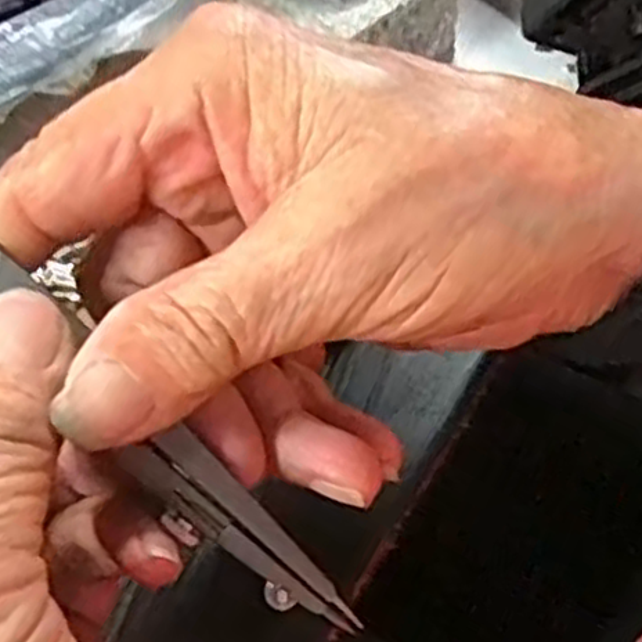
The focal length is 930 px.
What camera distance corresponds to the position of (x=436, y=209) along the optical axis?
0.509 ft

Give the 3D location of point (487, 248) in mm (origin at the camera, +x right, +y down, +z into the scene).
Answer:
(28, -12, 157)

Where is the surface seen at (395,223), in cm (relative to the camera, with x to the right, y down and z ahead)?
(1.2, -1.6, 15.4)

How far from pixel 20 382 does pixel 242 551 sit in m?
0.049

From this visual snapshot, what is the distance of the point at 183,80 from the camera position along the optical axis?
0.163 metres

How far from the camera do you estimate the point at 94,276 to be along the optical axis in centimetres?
18.4

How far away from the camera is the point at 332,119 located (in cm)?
15.8

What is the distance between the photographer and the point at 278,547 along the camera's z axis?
168mm

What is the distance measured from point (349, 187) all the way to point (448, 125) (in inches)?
0.80

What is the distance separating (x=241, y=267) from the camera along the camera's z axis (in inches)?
6.20

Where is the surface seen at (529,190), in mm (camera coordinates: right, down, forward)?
(35, -22, 157)

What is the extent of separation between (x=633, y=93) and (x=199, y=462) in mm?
113

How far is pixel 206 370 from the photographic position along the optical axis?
0.522 ft

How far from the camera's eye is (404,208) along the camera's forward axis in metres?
0.154

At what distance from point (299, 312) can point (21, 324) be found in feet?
0.155

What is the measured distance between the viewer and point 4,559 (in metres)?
0.135
